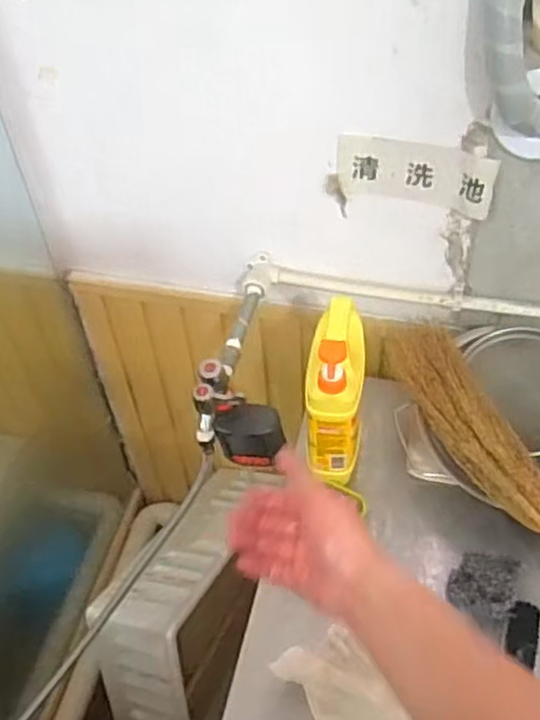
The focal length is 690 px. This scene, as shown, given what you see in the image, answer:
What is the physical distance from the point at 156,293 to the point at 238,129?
1.008 feet

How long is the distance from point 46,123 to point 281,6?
343mm

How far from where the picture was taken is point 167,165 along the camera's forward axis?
965mm

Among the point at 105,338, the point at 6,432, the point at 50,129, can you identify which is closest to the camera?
the point at 50,129

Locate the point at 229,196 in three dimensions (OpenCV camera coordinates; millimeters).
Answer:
(-53, -225, 977)

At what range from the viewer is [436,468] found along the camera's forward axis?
2.838 ft

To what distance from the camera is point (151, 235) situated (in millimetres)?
1047

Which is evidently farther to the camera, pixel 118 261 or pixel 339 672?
pixel 118 261

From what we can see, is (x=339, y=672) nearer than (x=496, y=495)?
Yes

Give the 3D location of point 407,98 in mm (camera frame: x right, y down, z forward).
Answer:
(159, -302, 793)

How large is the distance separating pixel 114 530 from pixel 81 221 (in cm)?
72.0

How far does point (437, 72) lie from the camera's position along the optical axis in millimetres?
756

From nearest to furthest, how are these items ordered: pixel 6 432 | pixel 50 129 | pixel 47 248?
pixel 50 129 → pixel 47 248 → pixel 6 432

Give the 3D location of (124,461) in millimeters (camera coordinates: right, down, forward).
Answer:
(-295, 212, 1479)

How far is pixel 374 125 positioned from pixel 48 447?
91.9cm

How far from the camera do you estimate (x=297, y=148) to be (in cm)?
89.6

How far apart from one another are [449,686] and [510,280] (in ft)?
2.055

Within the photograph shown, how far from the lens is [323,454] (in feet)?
2.829

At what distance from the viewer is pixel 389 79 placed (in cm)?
79.0

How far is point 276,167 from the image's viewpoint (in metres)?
0.927

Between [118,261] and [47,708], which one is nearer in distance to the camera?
[118,261]

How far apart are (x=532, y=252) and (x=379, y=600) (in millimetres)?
573

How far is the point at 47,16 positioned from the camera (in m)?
0.840
